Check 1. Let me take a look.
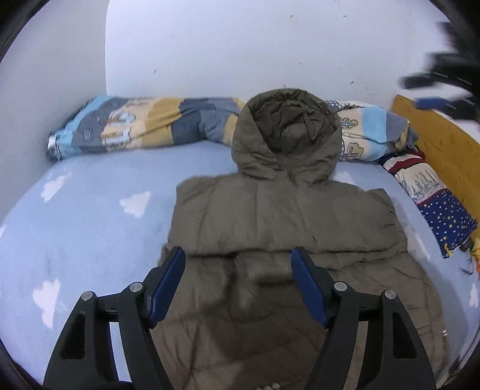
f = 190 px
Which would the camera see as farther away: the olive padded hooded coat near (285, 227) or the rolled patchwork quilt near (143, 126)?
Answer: rolled patchwork quilt
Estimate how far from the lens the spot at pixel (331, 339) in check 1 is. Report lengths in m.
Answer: 0.045
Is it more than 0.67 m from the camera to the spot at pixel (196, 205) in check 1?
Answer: nope
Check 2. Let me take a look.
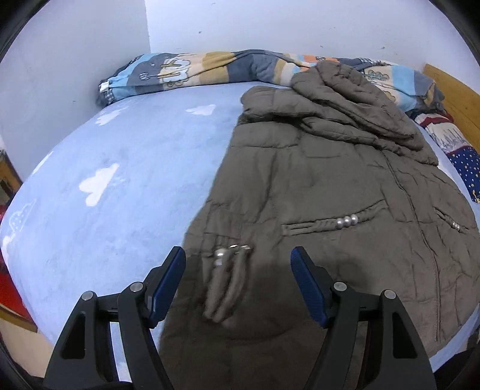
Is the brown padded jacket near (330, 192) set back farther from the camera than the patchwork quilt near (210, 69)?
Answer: nope
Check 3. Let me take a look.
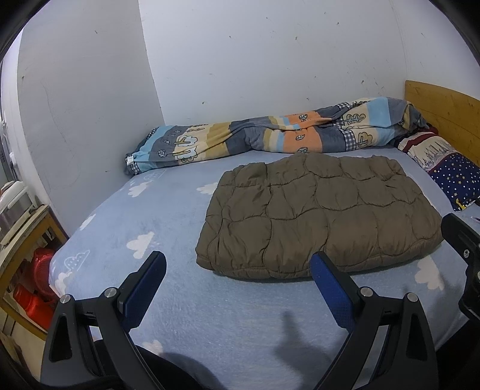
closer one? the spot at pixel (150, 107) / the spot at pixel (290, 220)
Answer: spot at pixel (290, 220)
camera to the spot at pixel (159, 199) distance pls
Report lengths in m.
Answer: 0.634
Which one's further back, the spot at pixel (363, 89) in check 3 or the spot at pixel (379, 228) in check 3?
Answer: spot at pixel (363, 89) in check 3
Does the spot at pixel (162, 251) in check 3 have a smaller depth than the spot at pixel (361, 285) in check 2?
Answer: nope
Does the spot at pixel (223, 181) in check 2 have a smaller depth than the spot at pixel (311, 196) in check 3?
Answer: yep
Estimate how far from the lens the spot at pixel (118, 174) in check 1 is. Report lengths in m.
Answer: 0.436
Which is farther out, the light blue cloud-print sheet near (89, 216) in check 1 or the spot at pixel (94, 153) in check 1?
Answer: spot at pixel (94, 153) in check 1
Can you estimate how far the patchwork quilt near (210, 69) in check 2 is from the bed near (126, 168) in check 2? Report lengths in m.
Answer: 0.523
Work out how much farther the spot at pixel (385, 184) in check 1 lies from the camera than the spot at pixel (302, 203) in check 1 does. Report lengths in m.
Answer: 0.258
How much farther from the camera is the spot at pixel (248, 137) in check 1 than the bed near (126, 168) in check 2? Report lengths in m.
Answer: 0.146
